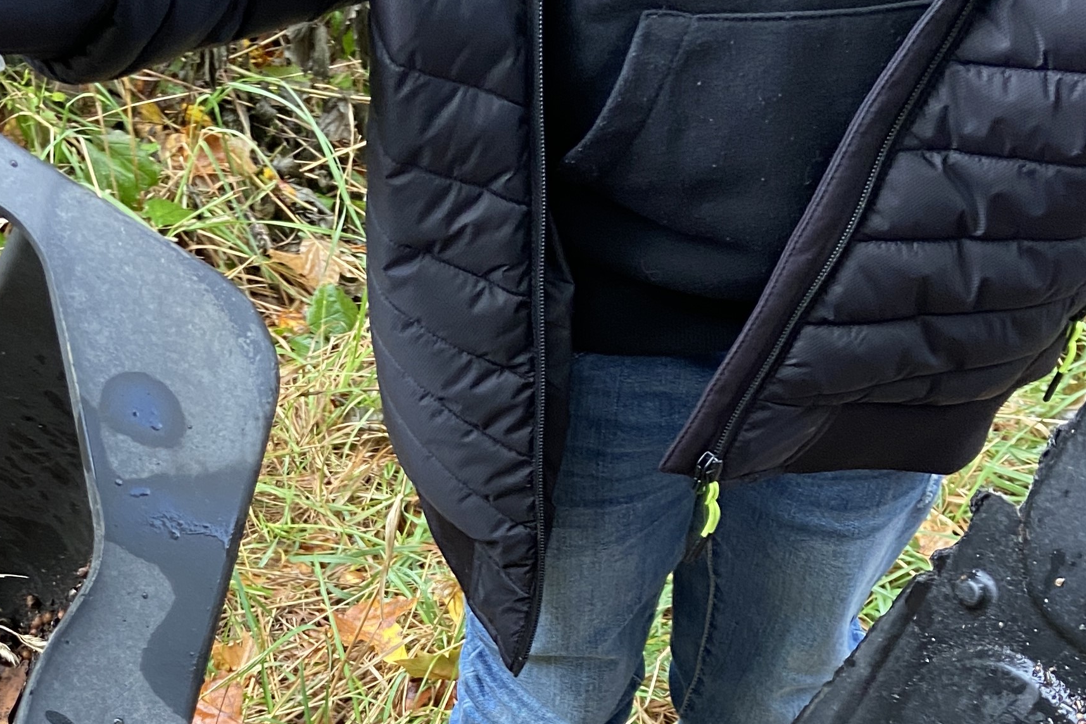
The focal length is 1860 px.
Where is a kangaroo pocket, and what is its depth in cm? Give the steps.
Location: (733, 116)
Opposite edges: (595, 193), (928, 5)
Span in pixels = sqrt((928 - 595)^2 + (193 - 5)^2) = 382 px
Real span: about 20.8 cm
Depth = focal length * real span / span in pixels = 1860 * 20.8 / 382 = 101.3 cm
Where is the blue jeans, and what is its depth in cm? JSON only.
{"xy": [595, 660], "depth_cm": 123.7}
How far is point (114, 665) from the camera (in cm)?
86.7
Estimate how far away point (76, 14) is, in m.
0.930
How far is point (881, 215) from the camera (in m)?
1.004
